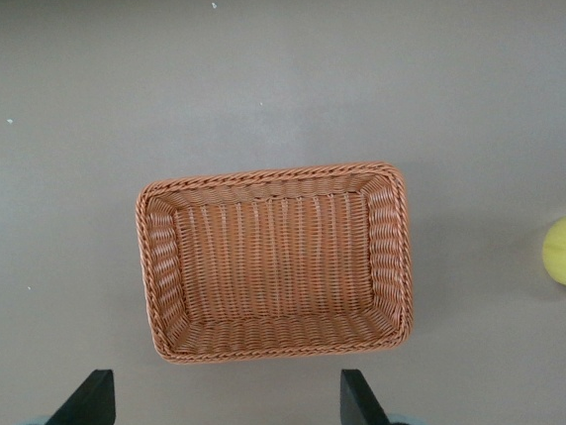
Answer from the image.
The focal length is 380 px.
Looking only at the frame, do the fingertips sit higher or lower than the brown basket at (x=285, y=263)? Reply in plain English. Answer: In the frame, the fingertips appear lower than the brown basket at (x=285, y=263).
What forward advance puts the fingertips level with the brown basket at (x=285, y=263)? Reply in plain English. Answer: In the pointing direction, the distance still to close between the jaws and the brown basket at (x=285, y=263) is 383mm.
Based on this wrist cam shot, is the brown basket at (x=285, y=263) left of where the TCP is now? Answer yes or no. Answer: no
